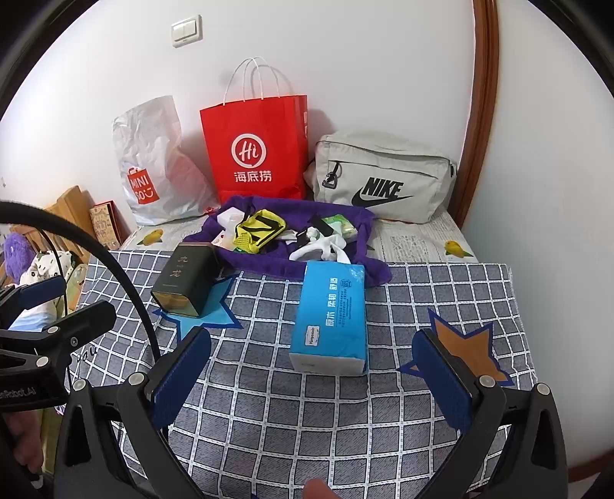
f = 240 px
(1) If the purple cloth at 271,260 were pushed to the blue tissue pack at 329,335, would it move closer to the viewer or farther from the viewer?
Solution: closer
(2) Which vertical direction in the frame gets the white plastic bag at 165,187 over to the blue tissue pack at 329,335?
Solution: down
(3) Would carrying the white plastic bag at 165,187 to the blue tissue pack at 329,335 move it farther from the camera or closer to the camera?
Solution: closer
